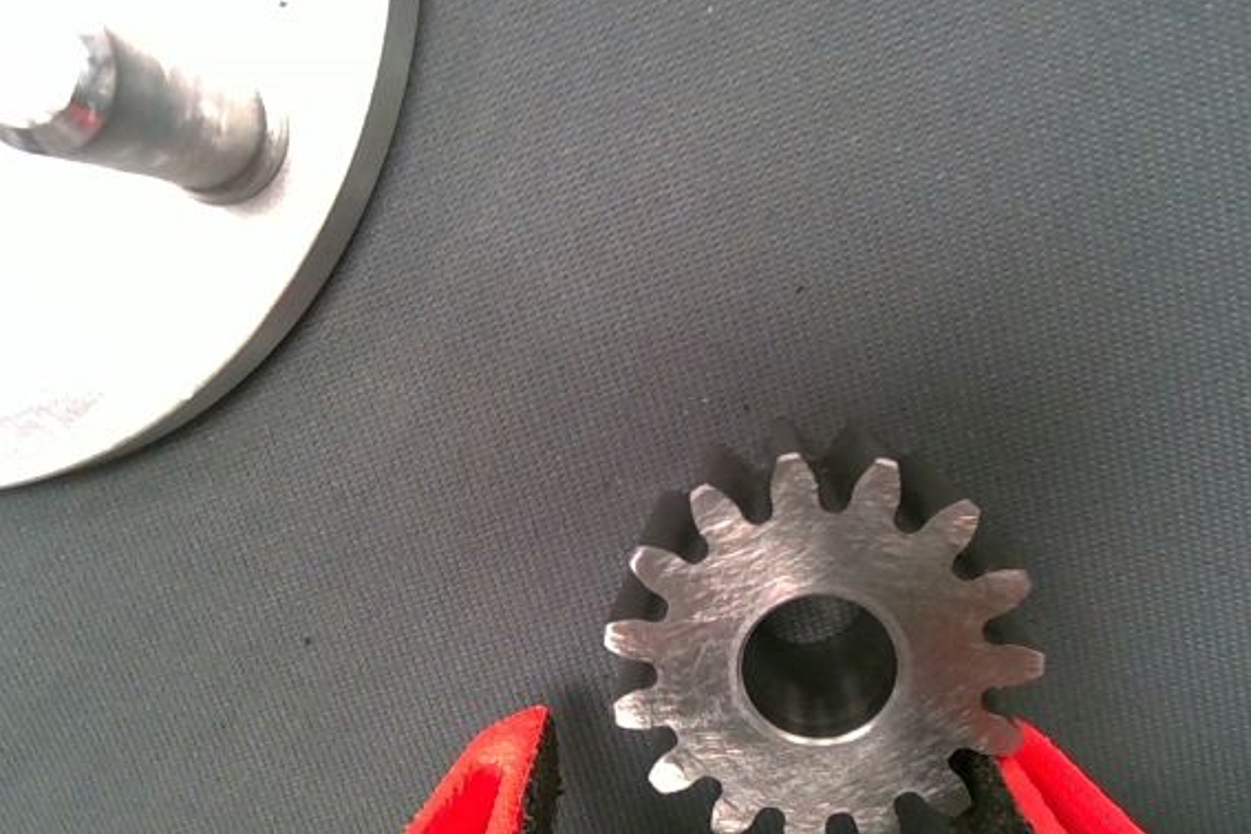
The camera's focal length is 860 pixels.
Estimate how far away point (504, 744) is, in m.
0.09
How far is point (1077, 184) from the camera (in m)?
0.09
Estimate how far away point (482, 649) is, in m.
0.11
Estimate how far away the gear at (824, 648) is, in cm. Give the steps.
True span: about 3.2 cm
Opposite edges: (719, 782), (929, 517)
Apparent span = sqrt((929 - 719)^2 + (782 - 517)^2) = 338 px
Distance = focal length * true span / apparent span = 860 * 3.2 / 338 = 8.1 cm
